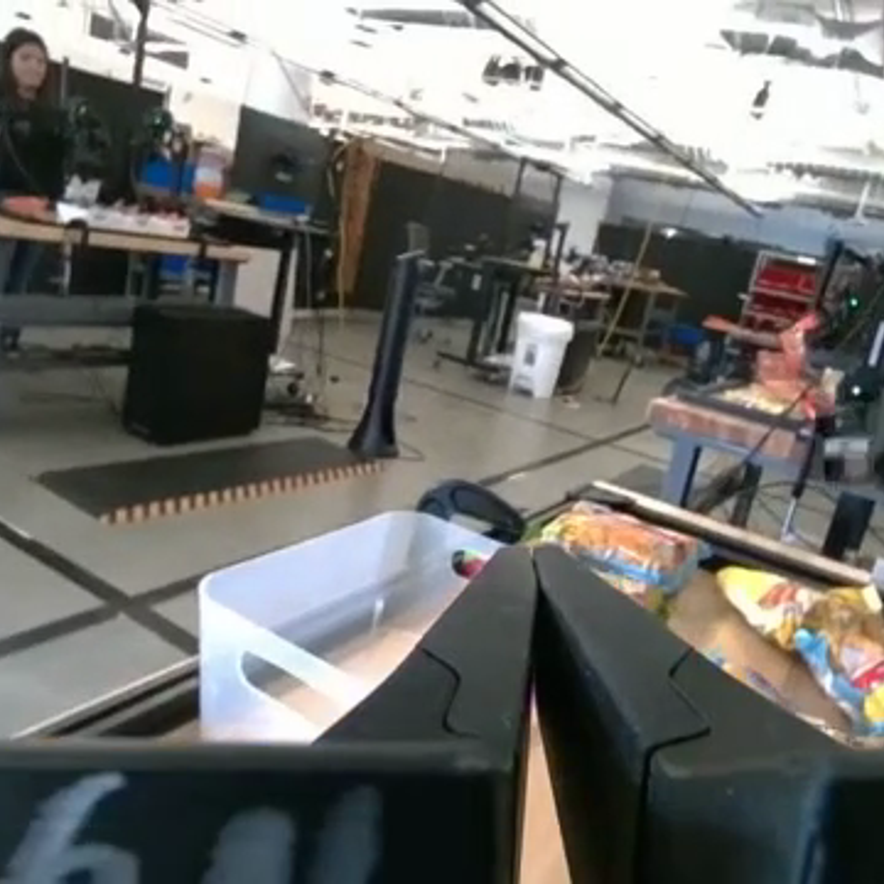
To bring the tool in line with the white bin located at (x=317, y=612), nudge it left.
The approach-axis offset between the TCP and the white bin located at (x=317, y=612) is 312 mm.
